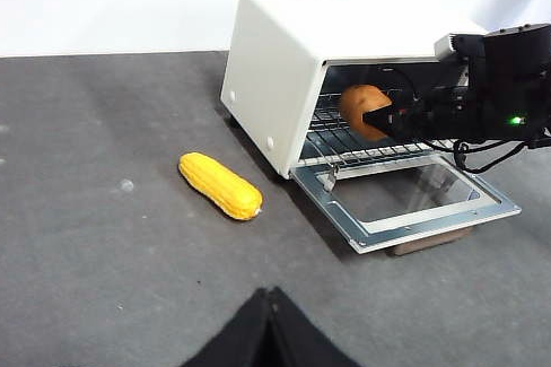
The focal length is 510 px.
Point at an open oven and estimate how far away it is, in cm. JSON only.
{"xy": [282, 64], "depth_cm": 62.8}
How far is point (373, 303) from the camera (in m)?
0.57
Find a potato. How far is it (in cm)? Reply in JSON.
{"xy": [361, 111], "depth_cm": 69.5}
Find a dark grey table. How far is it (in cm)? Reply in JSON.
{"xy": [46, 223], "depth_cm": 55.3}
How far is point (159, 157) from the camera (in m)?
0.69
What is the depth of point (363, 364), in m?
0.51
